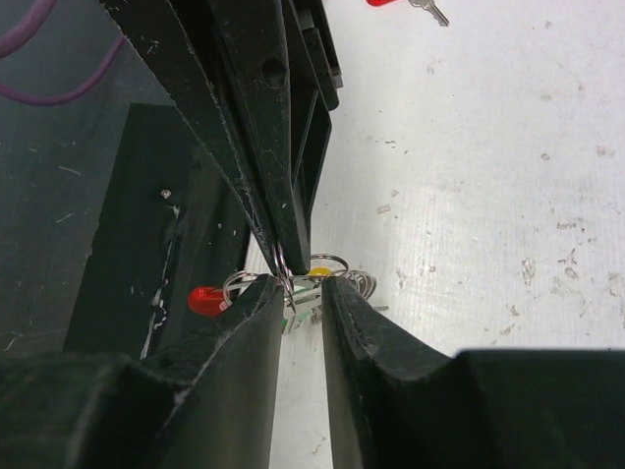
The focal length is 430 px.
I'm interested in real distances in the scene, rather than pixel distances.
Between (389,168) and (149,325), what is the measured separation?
0.239 metres

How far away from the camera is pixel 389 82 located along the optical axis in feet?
1.284

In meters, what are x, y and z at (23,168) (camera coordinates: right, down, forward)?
(-0.272, -0.062, 0.395)

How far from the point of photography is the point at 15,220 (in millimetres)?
380

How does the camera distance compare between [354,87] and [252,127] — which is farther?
[354,87]

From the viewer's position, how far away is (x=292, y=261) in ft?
0.564

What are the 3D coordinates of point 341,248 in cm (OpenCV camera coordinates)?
(2.4, 1.1, 35.1)

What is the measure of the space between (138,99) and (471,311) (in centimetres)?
35.4

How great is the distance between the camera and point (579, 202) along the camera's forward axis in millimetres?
347

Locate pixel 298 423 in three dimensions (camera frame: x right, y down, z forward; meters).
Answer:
(-0.011, 0.140, 0.317)

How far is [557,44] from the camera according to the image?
0.389m

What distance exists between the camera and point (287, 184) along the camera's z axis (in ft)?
0.520

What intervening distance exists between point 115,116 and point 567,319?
42.8cm

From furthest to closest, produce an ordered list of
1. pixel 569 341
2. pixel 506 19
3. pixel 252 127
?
pixel 506 19 → pixel 569 341 → pixel 252 127

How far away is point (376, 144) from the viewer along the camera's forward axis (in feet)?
1.230

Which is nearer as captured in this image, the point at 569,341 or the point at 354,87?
the point at 569,341

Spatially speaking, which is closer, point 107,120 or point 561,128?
point 561,128

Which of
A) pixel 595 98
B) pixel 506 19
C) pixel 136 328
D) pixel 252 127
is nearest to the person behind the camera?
pixel 252 127

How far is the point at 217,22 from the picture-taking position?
0.434 feet

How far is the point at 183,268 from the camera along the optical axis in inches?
14.05

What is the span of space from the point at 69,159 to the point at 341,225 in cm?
26.1

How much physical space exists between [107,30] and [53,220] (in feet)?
0.670

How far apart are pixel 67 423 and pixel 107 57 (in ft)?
1.535
